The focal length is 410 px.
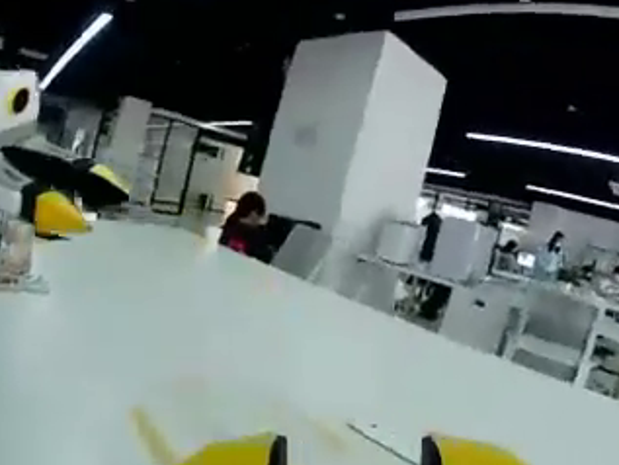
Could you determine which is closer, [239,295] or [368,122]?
[239,295]

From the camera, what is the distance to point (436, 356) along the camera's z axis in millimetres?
868

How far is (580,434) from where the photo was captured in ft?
1.717

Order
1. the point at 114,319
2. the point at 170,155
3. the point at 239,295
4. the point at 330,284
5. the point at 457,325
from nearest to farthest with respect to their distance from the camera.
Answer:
the point at 114,319
the point at 239,295
the point at 457,325
the point at 330,284
the point at 170,155

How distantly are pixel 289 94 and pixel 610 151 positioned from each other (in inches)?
144.87

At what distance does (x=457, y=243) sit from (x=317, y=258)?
114.4 cm

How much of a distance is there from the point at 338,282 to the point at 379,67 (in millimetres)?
1752

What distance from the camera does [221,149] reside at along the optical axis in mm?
5752

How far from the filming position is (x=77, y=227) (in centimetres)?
29.6

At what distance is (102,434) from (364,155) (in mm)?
2997

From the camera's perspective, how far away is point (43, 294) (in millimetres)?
666

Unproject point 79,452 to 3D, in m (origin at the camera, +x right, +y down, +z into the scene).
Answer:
(-0.222, 0.198, 0.301)

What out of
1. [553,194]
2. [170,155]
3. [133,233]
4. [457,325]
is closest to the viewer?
[133,233]

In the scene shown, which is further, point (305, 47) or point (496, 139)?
point (496, 139)

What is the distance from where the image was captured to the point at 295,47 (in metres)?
3.864

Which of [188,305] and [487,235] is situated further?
[487,235]

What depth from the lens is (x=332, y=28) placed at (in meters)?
3.450

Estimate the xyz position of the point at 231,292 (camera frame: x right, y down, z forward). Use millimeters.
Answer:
(-206, 154, 1061)

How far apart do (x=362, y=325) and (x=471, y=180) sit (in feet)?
14.949

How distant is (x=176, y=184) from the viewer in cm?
603.9

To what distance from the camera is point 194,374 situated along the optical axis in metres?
0.542

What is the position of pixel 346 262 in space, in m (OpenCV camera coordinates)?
(0.288, 0.235, 3.192)

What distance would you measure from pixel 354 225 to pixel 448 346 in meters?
2.280
